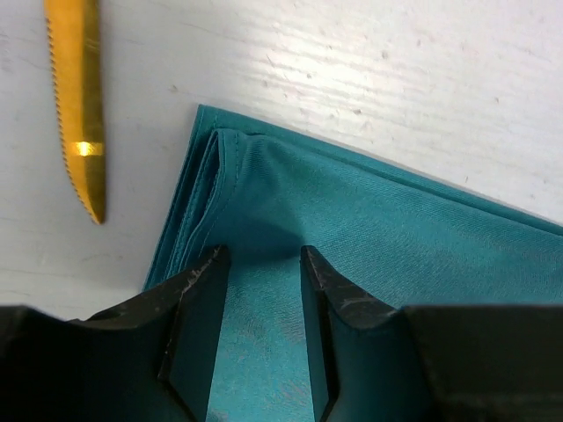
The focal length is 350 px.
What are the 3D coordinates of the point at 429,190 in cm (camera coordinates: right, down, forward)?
(7.2, -1.1, 16.0)

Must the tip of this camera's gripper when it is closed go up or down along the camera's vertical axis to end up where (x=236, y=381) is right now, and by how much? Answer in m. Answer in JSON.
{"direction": "down", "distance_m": 0.074}

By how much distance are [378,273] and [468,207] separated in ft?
0.177

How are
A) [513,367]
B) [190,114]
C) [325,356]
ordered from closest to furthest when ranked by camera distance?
[513,367] → [325,356] → [190,114]

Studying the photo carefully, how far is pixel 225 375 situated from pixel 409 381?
0.543 ft

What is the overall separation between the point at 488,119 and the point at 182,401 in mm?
161

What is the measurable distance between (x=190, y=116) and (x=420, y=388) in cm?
11.9

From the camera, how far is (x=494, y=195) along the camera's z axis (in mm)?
167

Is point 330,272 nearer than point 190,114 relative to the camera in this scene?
Yes

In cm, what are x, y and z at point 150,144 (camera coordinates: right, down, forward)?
(-4.7, -2.7, 13.1)

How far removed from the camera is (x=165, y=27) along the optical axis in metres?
0.118

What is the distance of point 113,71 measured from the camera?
120mm

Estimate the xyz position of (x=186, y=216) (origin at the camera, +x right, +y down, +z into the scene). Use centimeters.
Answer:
(-3.6, 0.1, 14.3)

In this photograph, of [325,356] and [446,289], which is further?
[446,289]

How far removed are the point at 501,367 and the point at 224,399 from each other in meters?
0.187

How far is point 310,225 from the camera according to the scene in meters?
0.158

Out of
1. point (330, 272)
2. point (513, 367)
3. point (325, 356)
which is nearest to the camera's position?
point (513, 367)

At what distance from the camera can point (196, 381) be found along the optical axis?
0.328ft

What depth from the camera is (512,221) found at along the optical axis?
0.571 ft

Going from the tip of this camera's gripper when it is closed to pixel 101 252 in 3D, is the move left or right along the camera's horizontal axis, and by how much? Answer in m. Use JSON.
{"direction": "left", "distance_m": 0.067}

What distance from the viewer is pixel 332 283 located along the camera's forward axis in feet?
0.321

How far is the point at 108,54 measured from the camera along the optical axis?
0.386 ft

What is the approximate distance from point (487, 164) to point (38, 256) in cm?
20.1

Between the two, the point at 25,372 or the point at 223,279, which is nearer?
the point at 25,372

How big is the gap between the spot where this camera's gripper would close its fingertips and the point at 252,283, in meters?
0.023

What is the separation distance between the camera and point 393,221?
0.166 meters

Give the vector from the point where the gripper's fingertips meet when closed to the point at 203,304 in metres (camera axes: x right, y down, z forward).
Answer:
(-0.017, 0.011, -0.042)
